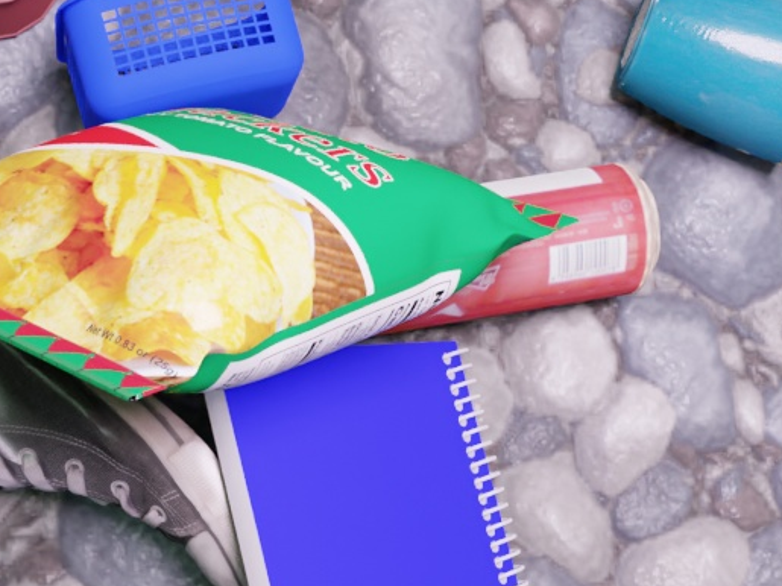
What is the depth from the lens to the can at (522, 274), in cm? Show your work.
Edges: (392, 330), (638, 290)
Actual span parallel to the image plane ≈ 12.5 cm
Span in the image = √((638 - 392)² + (330 - 290)²) = 249 px
Focal length ≈ 1390 px
Depth = focal length · actual span / span in the image = 1390 · 12.5 / 249 = 69.8 cm
